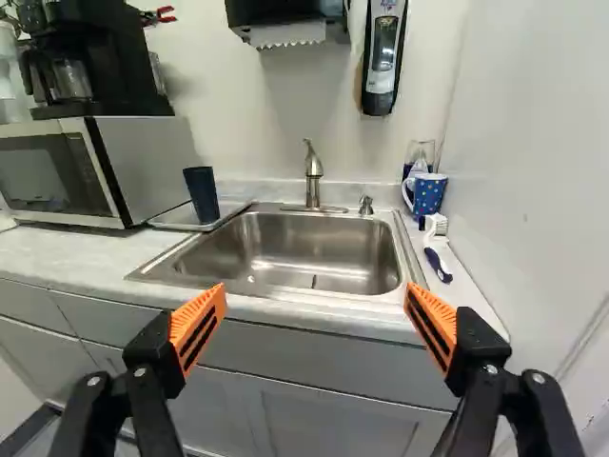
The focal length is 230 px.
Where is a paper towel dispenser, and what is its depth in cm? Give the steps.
Pixel: (265, 23)
Edges: (228, 24), (346, 24)
Apparent size = 346 - 228 = 118 px
Real size ≈ 29.4 cm
Depth = focal length * real size / apparent size = 230 * 29.4 / 118 = 57.3 cm
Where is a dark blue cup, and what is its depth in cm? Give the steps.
Pixel: (200, 176)
Edges: (191, 196), (215, 192)
Apparent size = sqrt((215 - 191)^2 + (196 - 192)^2) = 24 px
Real size ≈ 7.4 cm
Depth = focal length * real size / apparent size = 230 * 7.4 / 24 = 70.9 cm
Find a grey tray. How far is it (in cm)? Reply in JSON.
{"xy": [181, 218], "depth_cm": 74.7}
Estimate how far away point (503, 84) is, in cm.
40.8
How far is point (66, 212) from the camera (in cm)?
66.7
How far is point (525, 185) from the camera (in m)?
0.33
